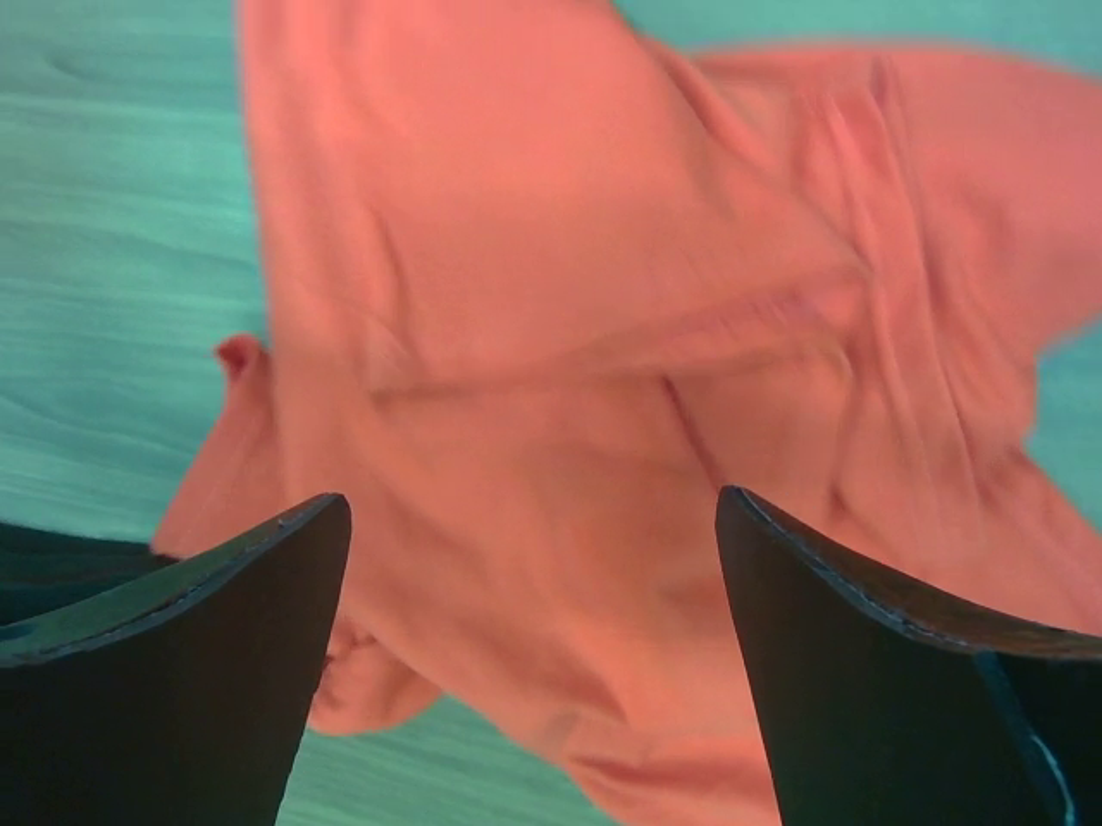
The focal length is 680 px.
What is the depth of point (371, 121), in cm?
23.0
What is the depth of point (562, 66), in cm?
21.5
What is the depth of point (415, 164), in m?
0.227
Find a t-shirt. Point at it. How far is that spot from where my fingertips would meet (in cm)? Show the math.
Where the fingertips would meet: pixel (530, 505), depth: about 14.9 cm
T-shirt: pixel (569, 345), depth: about 21.8 cm
Forward = object depth - fingertip depth = 21.8 - 14.9 = 6.9 cm
Right of the fingertips: about 1.0 cm
Down from the fingertips: about -4.2 cm
Distance = sqrt(forward^2 + right^2 + down^2) = sqrt(6.9^2 + 1.0^2 + (-4.2)^2) = 8.1 cm
